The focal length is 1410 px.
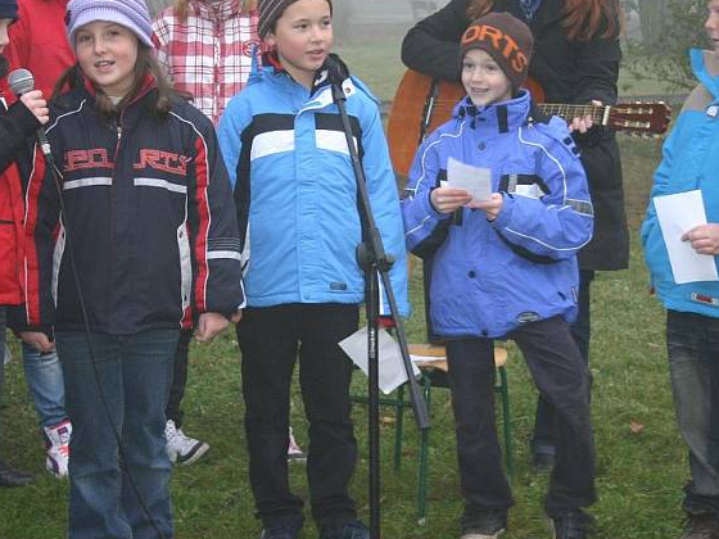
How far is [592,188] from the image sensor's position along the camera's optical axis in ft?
17.7

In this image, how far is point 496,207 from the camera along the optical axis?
4.49m

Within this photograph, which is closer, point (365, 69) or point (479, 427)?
point (479, 427)

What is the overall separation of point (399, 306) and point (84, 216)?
1037mm

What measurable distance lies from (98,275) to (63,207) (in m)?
0.22

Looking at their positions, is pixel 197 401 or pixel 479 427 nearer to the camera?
pixel 479 427

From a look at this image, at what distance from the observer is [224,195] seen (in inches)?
168

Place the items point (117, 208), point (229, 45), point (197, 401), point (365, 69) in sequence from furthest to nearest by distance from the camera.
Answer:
point (365, 69)
point (197, 401)
point (229, 45)
point (117, 208)

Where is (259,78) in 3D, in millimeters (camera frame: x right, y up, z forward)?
(-333, 638, 4701)

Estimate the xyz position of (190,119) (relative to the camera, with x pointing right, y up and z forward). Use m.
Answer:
(-0.51, 0.45, 4.26)

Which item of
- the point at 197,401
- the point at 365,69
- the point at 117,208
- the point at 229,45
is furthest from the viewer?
the point at 365,69

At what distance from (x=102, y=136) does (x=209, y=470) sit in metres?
2.04

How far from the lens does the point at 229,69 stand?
550 centimetres

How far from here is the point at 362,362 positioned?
394cm

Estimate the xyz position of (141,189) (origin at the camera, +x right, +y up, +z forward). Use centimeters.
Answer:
(-64, 24, 412)

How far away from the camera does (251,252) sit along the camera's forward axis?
4.63 meters

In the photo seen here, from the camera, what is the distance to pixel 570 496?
15.3 ft

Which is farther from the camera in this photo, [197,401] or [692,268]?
[197,401]

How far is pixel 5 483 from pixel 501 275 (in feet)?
7.23

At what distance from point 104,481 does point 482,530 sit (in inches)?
53.0

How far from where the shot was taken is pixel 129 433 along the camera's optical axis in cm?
436

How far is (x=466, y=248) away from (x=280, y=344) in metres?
0.70

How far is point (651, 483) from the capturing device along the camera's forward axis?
5512 millimetres
